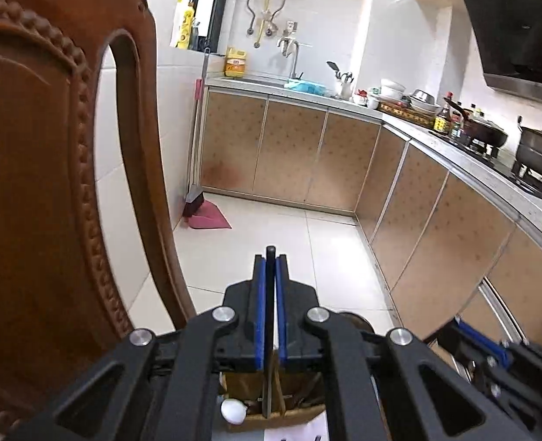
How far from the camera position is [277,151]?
1.695 metres

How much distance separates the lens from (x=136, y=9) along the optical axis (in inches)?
6.60

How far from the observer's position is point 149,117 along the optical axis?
0.234 metres

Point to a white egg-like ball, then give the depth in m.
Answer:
[232, 412], 0.254 m

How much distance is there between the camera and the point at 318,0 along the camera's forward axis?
1.511 meters

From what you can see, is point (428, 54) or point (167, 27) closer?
point (167, 27)

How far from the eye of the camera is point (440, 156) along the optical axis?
0.938 metres

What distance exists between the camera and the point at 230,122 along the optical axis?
1.608 meters

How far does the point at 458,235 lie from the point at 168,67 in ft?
4.115

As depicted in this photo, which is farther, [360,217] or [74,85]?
[360,217]

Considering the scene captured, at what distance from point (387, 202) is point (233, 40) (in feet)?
5.419

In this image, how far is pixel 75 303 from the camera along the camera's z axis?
0.154 meters

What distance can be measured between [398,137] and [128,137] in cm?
145.5

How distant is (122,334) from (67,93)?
21.0cm

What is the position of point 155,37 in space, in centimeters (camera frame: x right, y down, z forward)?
(-12.2, -18.8, 21.1)

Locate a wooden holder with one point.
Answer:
[274,419]

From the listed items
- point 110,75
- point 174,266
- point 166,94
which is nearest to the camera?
point 174,266

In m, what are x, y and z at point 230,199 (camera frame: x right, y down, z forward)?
(-0.289, -0.148, 1.872)

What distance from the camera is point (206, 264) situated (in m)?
1.280
